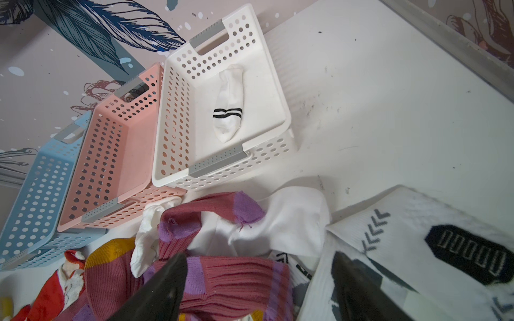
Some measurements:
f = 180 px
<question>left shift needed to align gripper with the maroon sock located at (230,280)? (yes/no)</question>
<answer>Yes</answer>
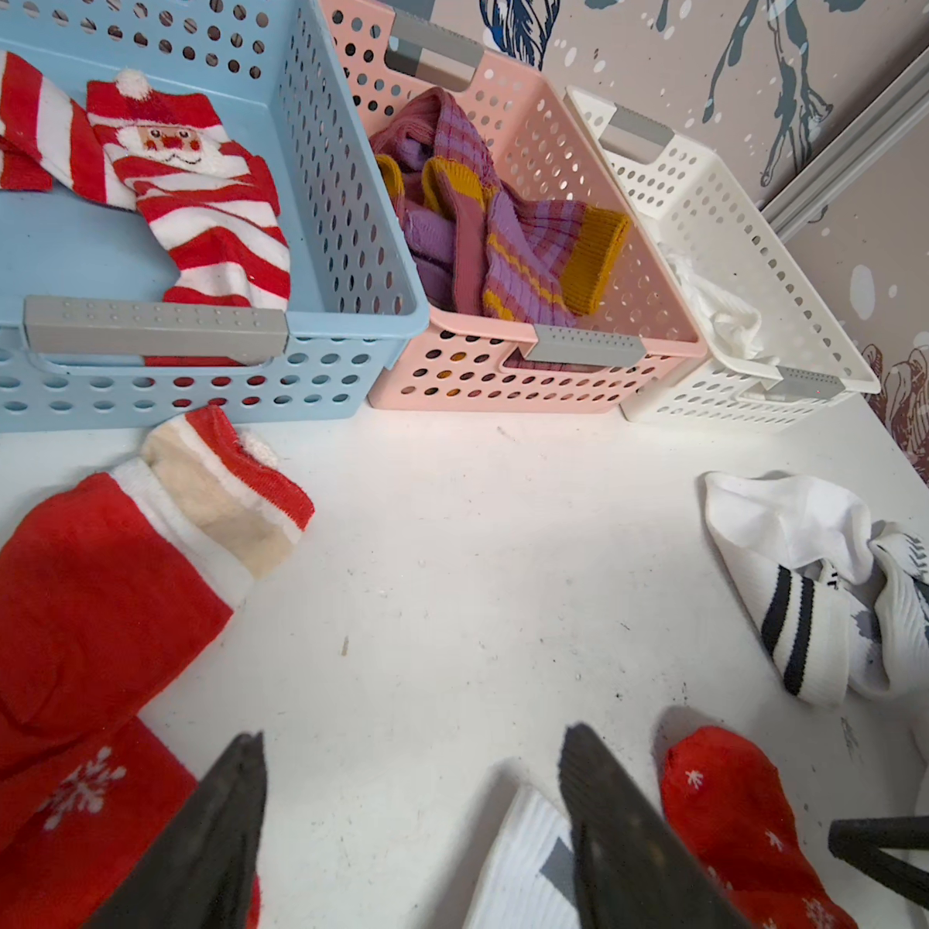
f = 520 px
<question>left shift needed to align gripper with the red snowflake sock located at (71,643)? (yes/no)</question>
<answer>Yes</answer>
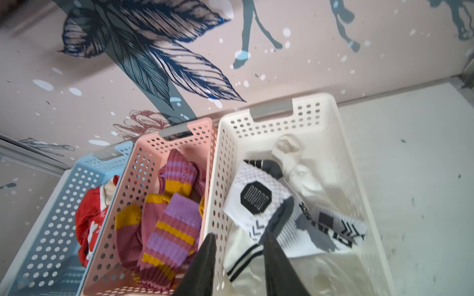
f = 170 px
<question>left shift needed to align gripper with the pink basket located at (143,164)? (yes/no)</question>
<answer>Yes</answer>
